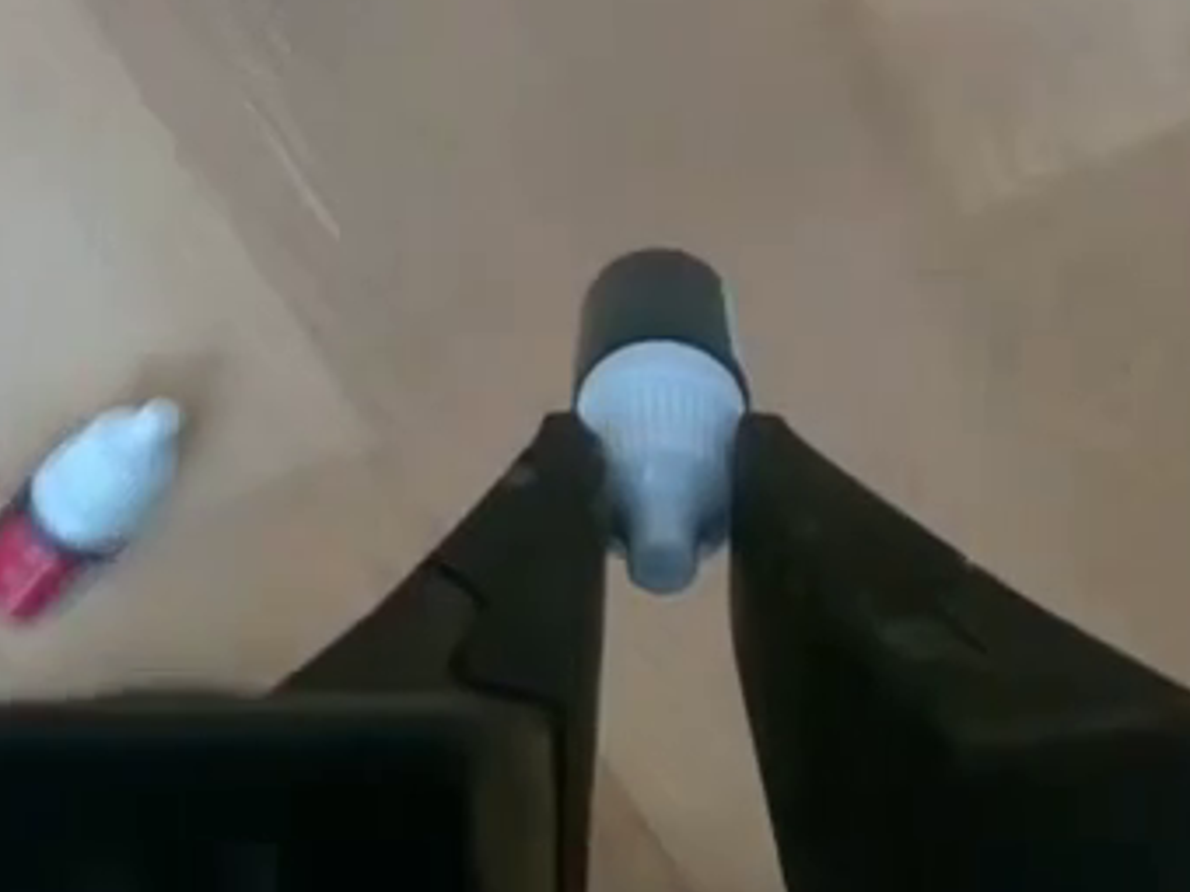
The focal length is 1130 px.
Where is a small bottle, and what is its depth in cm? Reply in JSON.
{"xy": [68, 522], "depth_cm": 17.3}
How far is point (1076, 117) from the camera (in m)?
0.146
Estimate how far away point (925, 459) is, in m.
0.169
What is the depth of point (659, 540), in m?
0.094
